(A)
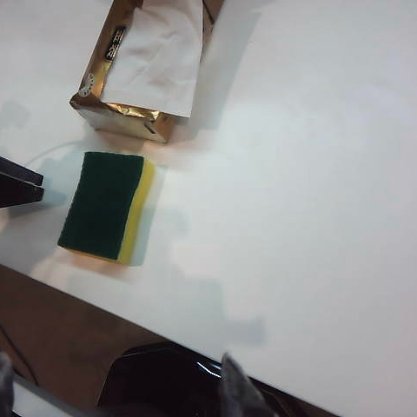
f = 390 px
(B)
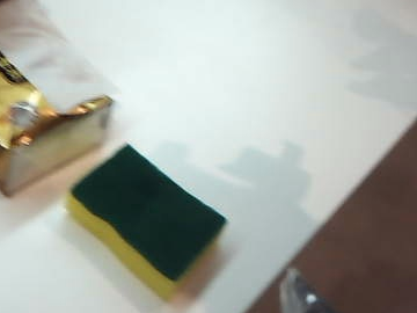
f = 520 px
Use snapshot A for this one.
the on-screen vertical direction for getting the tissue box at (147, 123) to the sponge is down
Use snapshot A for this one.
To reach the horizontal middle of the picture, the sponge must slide right.
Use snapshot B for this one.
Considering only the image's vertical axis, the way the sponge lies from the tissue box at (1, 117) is down.
